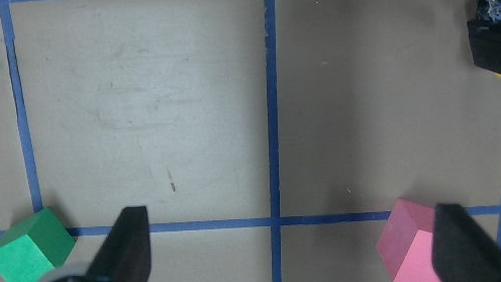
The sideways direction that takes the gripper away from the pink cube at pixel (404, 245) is left.
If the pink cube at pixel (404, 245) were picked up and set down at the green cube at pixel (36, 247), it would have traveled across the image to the left.
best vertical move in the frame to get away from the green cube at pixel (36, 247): up
